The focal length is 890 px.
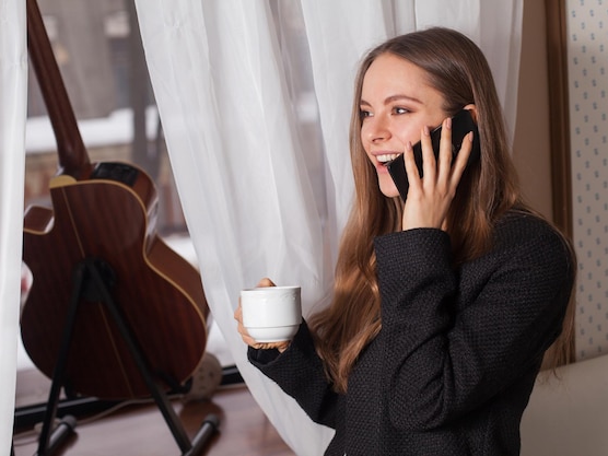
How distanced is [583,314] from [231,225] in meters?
0.89

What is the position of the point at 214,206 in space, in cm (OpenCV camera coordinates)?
(-15, -4, 147)

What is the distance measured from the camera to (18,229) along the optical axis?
4.23 feet

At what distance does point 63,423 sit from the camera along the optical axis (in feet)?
7.62

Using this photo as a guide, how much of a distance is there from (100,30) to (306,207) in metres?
1.75

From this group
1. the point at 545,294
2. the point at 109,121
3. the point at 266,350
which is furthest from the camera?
the point at 109,121

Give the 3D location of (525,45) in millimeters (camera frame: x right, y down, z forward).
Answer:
(459, -378, 1846)

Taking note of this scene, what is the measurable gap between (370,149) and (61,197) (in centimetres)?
93

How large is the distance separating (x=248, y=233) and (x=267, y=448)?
840 millimetres

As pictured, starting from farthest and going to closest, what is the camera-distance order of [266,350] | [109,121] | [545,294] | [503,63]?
[109,121]
[503,63]
[266,350]
[545,294]

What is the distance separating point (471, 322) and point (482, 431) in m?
0.16

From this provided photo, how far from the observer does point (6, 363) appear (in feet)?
4.21

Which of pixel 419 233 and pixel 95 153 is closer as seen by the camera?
pixel 419 233

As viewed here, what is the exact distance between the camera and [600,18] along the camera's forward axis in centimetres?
187

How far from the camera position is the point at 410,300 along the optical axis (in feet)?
3.81

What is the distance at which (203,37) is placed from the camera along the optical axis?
1428 millimetres

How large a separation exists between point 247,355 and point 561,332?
1.57 feet

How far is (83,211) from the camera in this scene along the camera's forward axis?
2014mm

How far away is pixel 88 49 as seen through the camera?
9.85ft

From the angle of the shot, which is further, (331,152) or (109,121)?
(109,121)

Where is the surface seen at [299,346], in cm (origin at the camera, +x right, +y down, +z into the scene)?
(-1, 18, 137)

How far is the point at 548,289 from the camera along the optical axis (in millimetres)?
1143
